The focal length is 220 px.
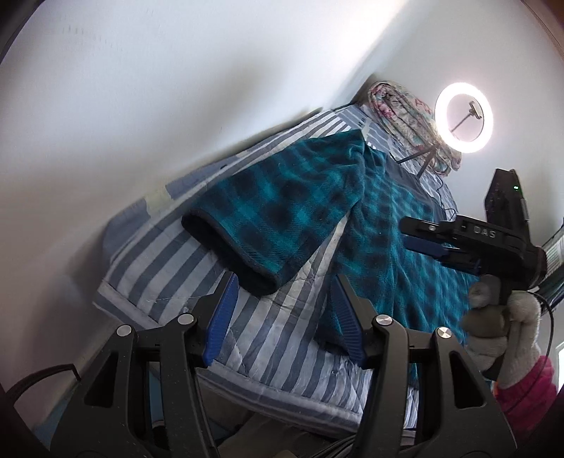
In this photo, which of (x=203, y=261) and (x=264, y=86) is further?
(x=264, y=86)

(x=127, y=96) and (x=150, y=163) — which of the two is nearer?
(x=127, y=96)

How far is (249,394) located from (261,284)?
10.7 cm

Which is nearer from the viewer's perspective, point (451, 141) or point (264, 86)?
point (264, 86)

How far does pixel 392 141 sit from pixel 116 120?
1280 millimetres

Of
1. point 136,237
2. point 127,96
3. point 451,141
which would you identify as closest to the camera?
point 127,96

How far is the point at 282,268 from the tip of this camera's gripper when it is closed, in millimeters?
93

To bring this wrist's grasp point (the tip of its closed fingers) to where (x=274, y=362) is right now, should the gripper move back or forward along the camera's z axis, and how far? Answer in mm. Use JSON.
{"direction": "forward", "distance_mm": 41}

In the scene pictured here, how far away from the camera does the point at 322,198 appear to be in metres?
0.31

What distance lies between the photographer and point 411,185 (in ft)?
2.03

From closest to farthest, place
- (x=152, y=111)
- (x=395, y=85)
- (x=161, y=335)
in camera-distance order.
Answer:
(x=161, y=335) → (x=152, y=111) → (x=395, y=85)

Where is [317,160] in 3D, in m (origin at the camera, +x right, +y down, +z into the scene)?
(0.061, -0.111, 0.364)

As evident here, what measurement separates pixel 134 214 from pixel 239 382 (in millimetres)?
196

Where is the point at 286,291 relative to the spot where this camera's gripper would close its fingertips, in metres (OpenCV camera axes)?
(0.004, 0.036, 0.094)

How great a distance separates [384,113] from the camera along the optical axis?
1.10 metres

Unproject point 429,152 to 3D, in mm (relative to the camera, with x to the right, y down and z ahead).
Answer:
(568, -281, 678)

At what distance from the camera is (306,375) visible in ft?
0.57

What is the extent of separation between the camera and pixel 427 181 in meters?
1.07

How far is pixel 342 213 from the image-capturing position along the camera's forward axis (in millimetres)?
322

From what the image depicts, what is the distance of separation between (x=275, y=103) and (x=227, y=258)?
282mm

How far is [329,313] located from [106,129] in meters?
0.25

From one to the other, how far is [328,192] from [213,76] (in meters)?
0.23

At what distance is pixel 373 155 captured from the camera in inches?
20.97

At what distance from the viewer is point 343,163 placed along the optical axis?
1.251ft

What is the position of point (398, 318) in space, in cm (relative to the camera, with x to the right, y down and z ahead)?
(15.8, 12.9, 25.1)

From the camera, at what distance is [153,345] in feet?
0.21

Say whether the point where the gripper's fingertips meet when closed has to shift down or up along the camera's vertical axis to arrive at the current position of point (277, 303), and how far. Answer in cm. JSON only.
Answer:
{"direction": "down", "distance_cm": 4.5}
